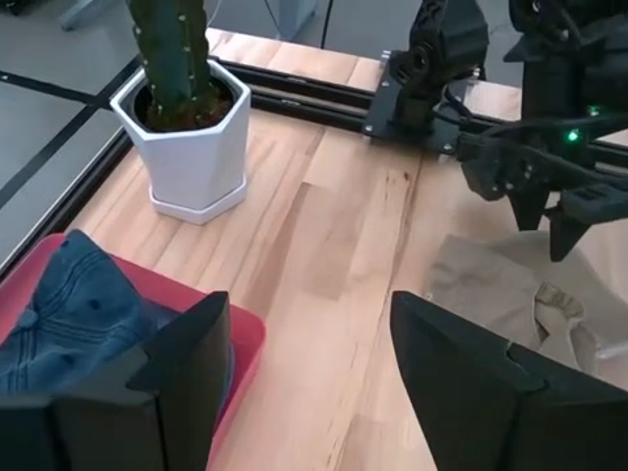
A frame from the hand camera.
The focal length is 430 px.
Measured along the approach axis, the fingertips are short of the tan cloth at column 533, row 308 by 29.0 centimeters.
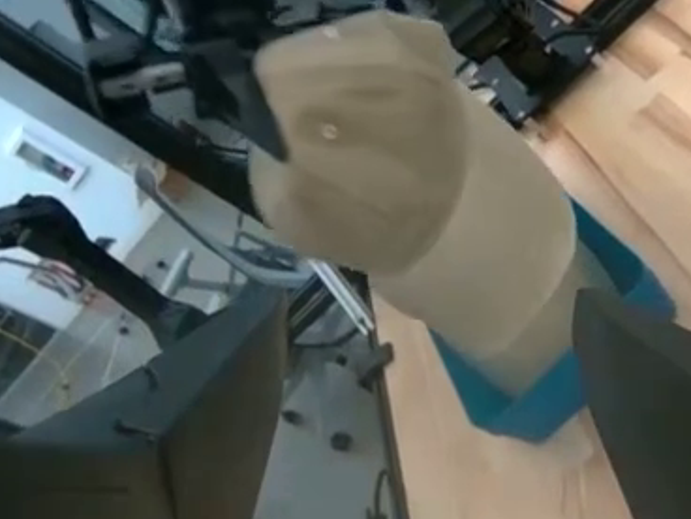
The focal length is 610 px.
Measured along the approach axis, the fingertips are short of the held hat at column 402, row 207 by 22.8 centimeters.
